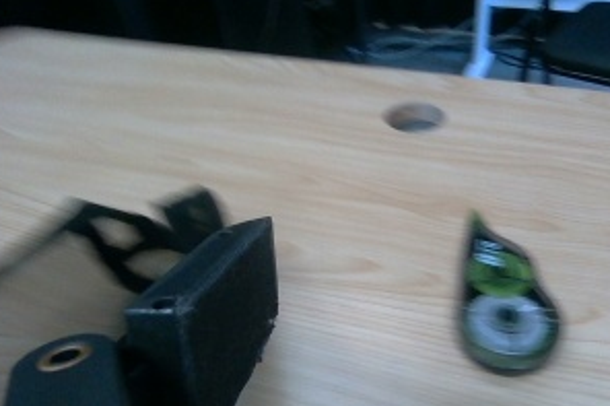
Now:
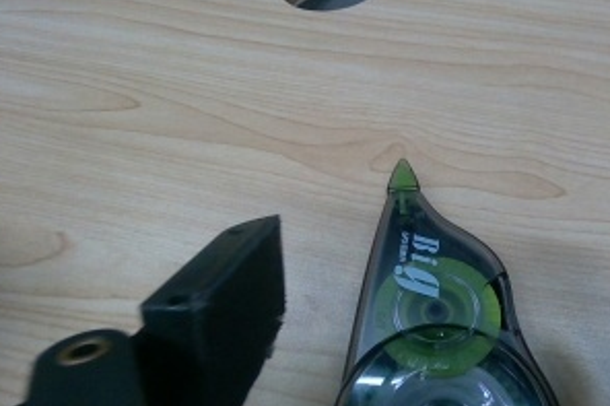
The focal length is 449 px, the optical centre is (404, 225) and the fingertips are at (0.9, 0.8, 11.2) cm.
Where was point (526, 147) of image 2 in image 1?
[538, 207]
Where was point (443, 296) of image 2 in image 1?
[507, 266]
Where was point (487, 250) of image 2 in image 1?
[525, 252]
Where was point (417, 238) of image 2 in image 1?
[488, 242]
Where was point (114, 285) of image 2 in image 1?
[327, 267]
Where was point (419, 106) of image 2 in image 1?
[476, 185]
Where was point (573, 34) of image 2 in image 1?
[562, 148]
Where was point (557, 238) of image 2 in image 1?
[560, 250]
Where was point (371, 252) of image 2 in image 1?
[463, 251]
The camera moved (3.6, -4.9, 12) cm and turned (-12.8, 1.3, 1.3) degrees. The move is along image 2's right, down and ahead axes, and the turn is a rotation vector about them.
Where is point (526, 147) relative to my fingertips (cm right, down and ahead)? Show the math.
Same point in image 1: (538, 207)
Lens distortion: small
Without the rotation = (538, 207) rotated by (12.8, -1.3, -1.3) degrees = (530, 101)
Disparity in y = 101 - 147 = -46 px
Pixels from centre = 101 - 225 = -124 px
Depth = (focal length * move down - pixels from centre * move ahead) / disparity = (449 * (-4.9) - (-124) * 12) / (-46) = (-2200.1 - (-1488)) / (-46) = -712.1 / (-46) = 15.5 cm
Right of the camera = (x - centre x) * depth / focal length = (526 - 404) * 15.5 / 449 = 4.2 cm
Down from the camera = (y - centre y) * depth / focal length = (147 - 225) * 15.5 / 449 = -2.7 cm
From the fingertips = (right, down, depth) - fingertips = (4.2, -2.7, 15.5) - (0.9, 0.8, 11.2) = (3.3, -3.5, 4.3) cm
Would closing now pinch that exact spot? no
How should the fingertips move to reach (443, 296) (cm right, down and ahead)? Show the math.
Same point in image 1: (507, 266)
Lens distortion: small
Without the rotation = (507, 266) rotated by (12.8, -1.3, -1.3) degrees = (497, 163)
Disparity in y = 163 - 296 = -133 px
Pixels from centre = 163 - 225 = -62 px
Depth = (focal length * move down - pixels from centre * move ahead) / disparity = (449 * (-4.9) - (-62) * 12) / (-133) = (-2200.1 - (-744)) / (-133) = -1456.1 / (-133) = 10.9 cm
Right of the camera = (x - centre x) * depth / focal length = (443 - 404) * 10.9 / 449 = 0.9 cm
Down from the camera = (y - centre y) * depth / focal length = (296 - 225) * 10.9 / 449 = 1.7 cm
From the fingertips = (right, down, depth) - fingertips = (0.9, 1.7, 10.9) - (0.9, 0.8, 11.2) = (0.0, 0.9, -0.3) cm
Would closing now pinch that exact spot? yes
